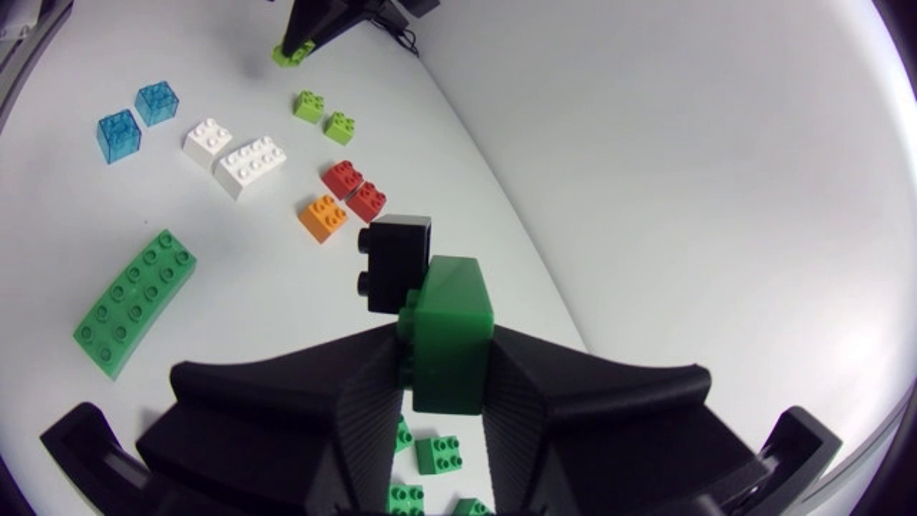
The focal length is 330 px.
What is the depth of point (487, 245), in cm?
53.7
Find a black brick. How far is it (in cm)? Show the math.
Pixel: (393, 264)
Opposite edges: (368, 265), (427, 265)
Apparent size = 427 − 368 = 59 px
Physical size ≈ 2.0 cm
Distance from the camera = focal length × physical size ÷ apparent size = 330 × 2.0 ÷ 59 = 11.2 cm
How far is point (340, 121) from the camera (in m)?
0.354
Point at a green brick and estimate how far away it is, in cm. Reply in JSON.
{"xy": [447, 304], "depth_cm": 8.2}
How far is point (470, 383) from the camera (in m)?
0.078
